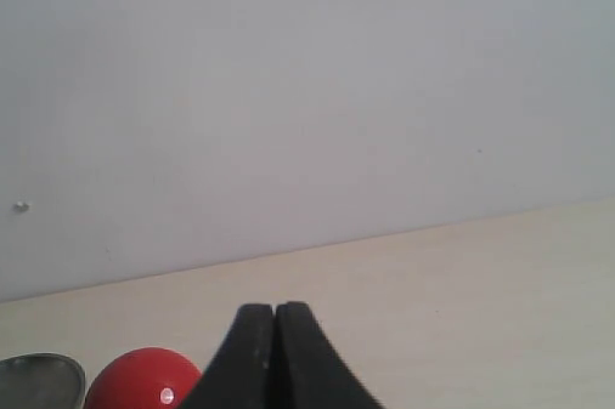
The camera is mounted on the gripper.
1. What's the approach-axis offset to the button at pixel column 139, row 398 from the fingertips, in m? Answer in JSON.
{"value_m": 0.232}
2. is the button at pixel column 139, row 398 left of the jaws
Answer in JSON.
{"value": true}
